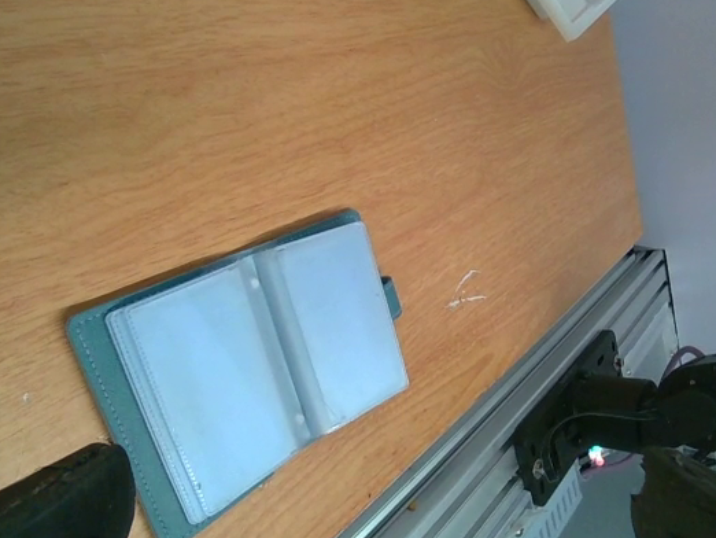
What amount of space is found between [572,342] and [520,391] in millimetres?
98

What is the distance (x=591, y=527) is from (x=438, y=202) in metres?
0.364

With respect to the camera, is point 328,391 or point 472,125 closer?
point 328,391

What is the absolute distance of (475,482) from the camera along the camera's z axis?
0.375 metres

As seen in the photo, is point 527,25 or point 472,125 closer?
point 472,125

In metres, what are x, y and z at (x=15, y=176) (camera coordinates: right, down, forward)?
(-0.119, -0.032, 0.191)

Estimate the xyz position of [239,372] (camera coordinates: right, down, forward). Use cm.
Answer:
(-5.2, 4.6, 23.6)

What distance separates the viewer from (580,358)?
48.4 centimetres

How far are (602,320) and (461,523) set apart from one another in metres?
0.279

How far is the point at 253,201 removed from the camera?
257 mm

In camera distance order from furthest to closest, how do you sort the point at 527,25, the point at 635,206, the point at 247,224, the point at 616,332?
the point at 635,206 > the point at 616,332 > the point at 527,25 > the point at 247,224

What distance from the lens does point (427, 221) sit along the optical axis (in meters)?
0.347

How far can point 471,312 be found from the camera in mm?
378

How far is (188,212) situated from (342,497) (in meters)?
0.171

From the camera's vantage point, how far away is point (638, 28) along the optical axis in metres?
0.589

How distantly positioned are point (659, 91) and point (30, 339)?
652 millimetres

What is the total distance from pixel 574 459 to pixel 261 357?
1.091 feet

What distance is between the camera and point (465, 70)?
1.254 ft

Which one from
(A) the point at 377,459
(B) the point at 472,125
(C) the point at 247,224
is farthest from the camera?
(B) the point at 472,125

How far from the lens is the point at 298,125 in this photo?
0.911 feet

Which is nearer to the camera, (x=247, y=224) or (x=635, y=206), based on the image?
(x=247, y=224)

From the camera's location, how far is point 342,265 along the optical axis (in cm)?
27.4

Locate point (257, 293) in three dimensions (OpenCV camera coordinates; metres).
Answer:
(-0.046, 0.011, 0.247)
